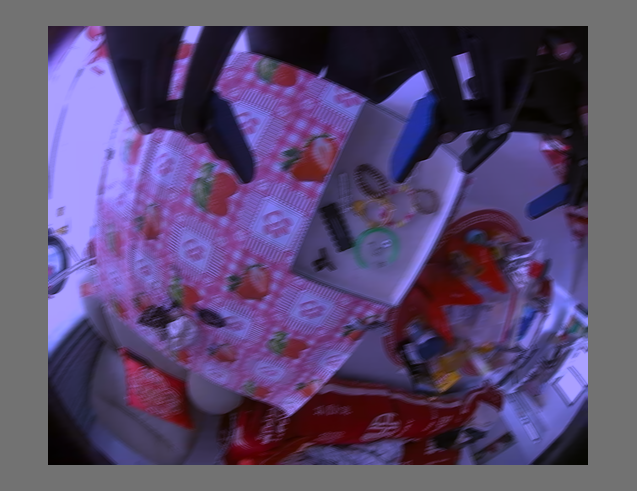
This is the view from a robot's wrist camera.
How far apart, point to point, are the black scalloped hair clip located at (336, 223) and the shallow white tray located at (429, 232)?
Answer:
17.2cm
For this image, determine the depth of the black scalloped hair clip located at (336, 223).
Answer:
33.0cm
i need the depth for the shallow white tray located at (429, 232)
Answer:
34.1cm
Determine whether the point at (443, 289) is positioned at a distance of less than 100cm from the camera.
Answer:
yes
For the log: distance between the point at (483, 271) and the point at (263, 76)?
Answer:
67.2cm
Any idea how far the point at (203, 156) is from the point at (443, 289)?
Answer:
60.3cm
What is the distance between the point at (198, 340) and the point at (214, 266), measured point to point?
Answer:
24.0cm
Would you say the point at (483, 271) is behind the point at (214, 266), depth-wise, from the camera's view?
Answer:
yes
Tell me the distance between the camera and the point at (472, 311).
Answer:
51.8cm
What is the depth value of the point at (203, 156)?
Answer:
29.6cm
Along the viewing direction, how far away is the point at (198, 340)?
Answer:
40.3cm
